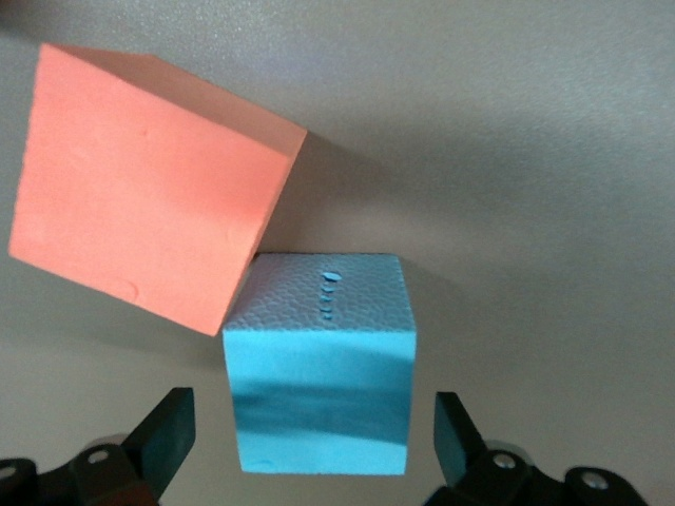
If a horizontal line swept down the image from its top edge, which would it touch first, the cyan block at (320, 331) or the orange block at (153, 178)?
=> the orange block
When a scanner sweeps this picture from top to bottom, does it reach the cyan block at (320, 331) later than the orange block at (153, 178)?
=> yes
If something were placed exactly halfway between the cyan block at (320, 331) and the orange block at (153, 178), would it appear to the right of the cyan block at (320, 331)?
=> no
If I tell a helper to swap the cyan block at (320, 331) with the orange block at (153, 178), in which direction would they carry the orange block at (153, 178) across the image, left or right?
=> right
